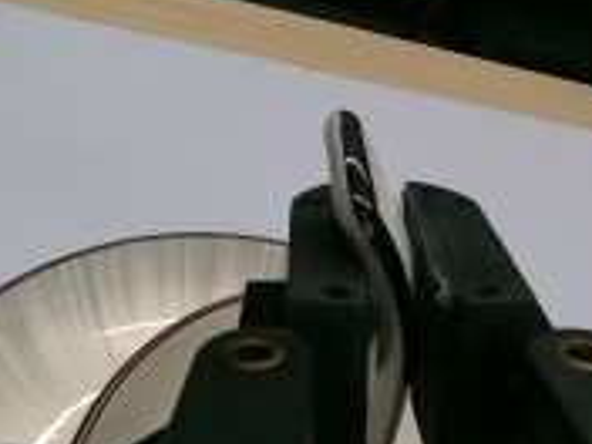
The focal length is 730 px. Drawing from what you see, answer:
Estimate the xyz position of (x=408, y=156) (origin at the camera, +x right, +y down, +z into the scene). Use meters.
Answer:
(0.054, -0.031, 0.344)

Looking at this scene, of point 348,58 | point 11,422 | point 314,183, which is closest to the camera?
point 11,422

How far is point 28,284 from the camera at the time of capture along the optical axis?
0.627 feet

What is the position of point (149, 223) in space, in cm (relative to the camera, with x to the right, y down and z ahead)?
(-5.1, 0.1, 26.1)

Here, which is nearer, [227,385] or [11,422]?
[227,385]

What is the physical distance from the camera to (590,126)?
47.8 cm

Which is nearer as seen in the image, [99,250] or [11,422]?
[11,422]

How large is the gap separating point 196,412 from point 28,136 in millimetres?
232

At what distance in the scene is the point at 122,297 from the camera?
20.8 cm

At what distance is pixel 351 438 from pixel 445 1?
3.988 feet

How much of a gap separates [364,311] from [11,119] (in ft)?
0.76

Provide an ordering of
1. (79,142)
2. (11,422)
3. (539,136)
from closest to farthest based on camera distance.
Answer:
(11,422) → (79,142) → (539,136)

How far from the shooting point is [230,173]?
0.29m

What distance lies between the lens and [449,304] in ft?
0.27

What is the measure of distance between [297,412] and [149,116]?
25.4 cm

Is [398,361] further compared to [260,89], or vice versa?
[260,89]

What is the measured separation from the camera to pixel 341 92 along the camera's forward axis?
0.37 m

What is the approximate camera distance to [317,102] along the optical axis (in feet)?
1.16

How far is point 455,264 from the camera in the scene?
0.09 meters

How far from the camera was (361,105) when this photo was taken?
0.36 m

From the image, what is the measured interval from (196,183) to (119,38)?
99 mm

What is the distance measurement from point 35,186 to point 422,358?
0.658ft

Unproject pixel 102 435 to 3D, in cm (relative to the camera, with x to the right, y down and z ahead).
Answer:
(-2.9, 3.2, 11.0)
